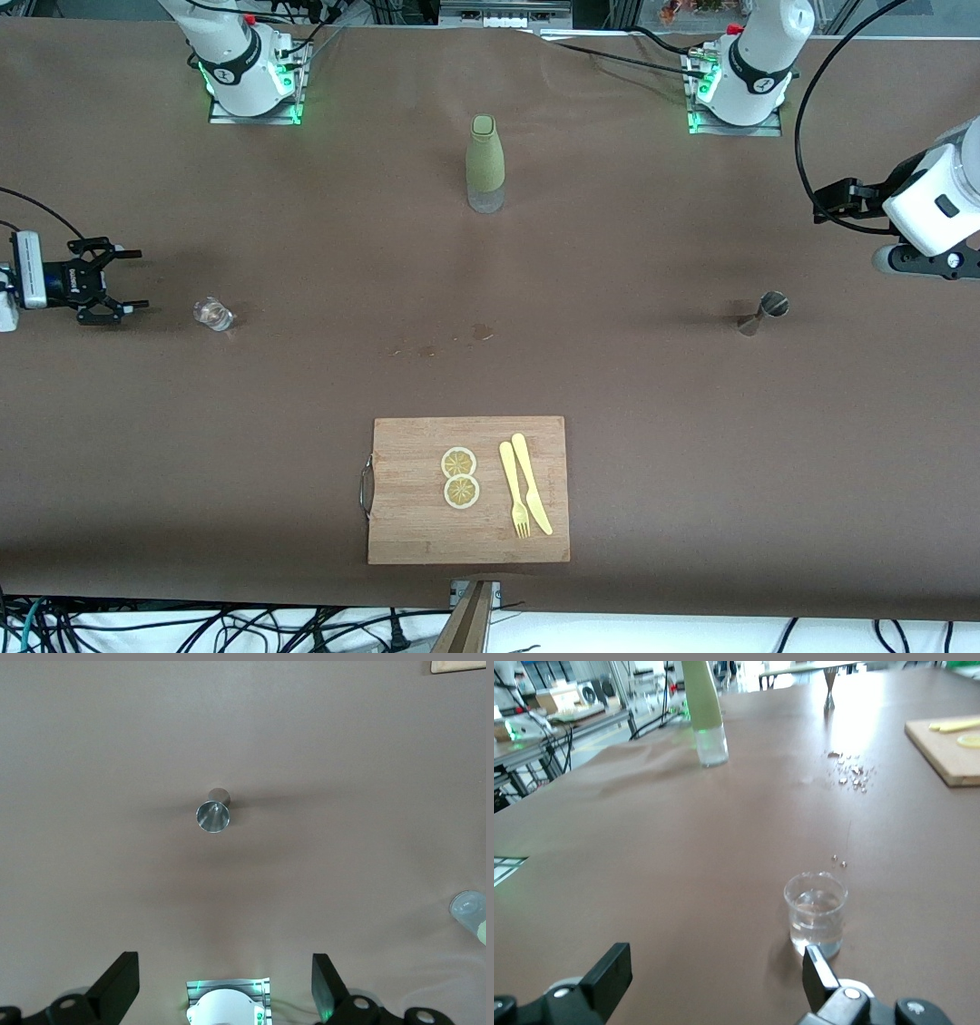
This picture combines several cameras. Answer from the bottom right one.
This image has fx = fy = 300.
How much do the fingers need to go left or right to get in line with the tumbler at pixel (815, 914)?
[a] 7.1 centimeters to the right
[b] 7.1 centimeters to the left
[a]
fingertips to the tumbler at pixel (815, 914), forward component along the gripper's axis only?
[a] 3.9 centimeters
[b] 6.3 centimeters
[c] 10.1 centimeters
[b]
